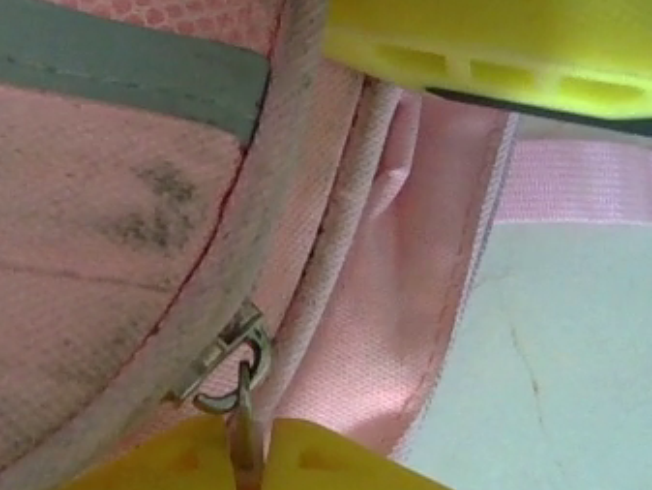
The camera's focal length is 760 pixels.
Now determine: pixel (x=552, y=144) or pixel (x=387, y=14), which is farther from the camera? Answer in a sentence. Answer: Pixel (x=552, y=144) is farther.
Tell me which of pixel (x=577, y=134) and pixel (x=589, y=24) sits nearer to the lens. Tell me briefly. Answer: Closer: pixel (x=589, y=24)
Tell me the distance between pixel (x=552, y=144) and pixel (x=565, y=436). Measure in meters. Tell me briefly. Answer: roughly 0.087 m
